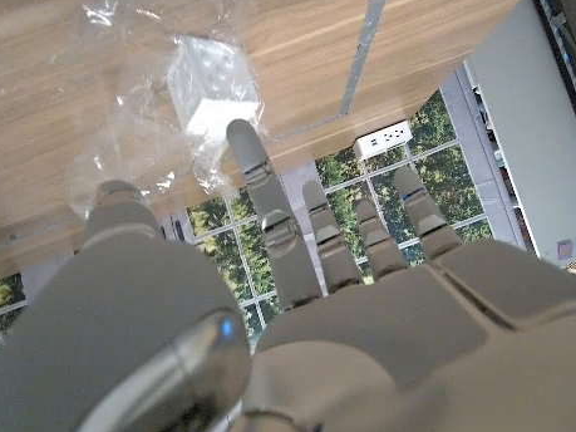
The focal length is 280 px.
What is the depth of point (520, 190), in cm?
146.0
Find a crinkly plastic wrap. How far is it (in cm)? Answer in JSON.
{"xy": [157, 59], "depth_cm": 23.1}
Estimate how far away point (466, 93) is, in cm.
75.0
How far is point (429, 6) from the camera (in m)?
0.30
